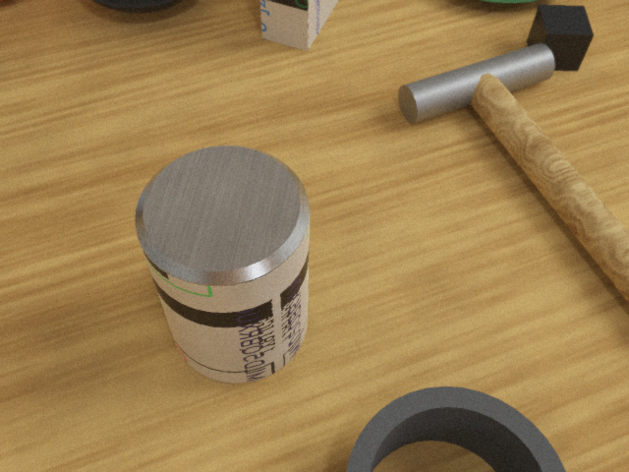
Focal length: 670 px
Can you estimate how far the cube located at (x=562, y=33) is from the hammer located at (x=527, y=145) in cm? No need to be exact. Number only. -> 10
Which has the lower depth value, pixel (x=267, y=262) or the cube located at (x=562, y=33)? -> pixel (x=267, y=262)
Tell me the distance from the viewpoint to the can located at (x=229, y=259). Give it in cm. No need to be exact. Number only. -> 27
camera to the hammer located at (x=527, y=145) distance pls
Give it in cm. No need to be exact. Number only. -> 42
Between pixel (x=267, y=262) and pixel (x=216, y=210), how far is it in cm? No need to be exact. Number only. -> 3
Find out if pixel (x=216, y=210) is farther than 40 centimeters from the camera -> No
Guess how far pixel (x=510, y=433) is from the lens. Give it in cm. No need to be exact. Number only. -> 29
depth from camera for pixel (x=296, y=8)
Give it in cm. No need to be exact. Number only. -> 47
